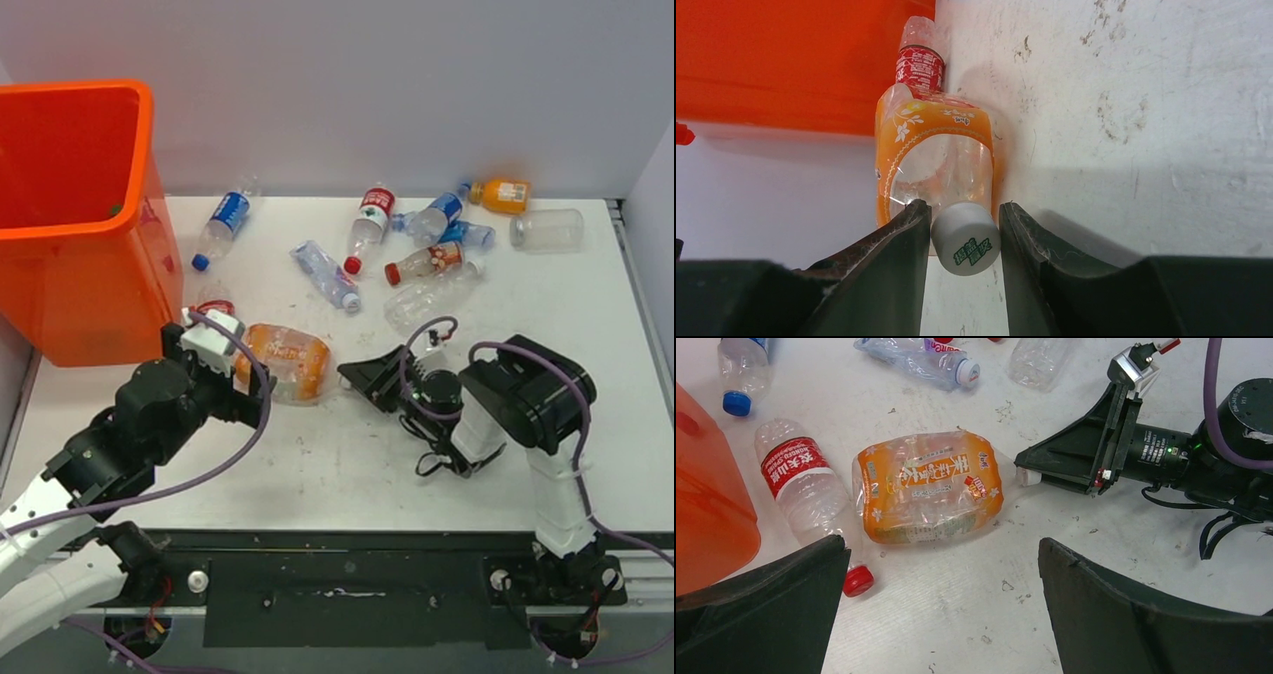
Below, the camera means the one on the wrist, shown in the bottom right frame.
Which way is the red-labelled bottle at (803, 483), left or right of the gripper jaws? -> left
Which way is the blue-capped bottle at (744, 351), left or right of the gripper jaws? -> left
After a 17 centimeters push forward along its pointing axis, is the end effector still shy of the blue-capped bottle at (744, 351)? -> yep
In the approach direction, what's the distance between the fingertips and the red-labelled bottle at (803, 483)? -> 15.5 centimeters
